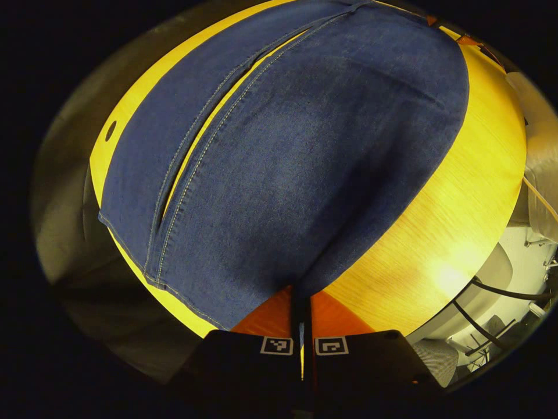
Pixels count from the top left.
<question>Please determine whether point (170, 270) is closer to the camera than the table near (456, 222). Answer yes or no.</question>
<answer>No.</answer>
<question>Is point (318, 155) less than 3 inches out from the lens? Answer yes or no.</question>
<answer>No.</answer>
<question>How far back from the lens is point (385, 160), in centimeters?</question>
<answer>Roughly 11.4 centimeters.</answer>
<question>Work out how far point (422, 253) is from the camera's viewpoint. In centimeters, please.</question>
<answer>Roughly 11.0 centimeters.</answer>
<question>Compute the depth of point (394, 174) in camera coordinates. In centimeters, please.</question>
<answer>Roughly 11.1 centimeters.</answer>
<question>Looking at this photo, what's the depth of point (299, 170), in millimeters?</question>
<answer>Roughly 133 millimeters.</answer>
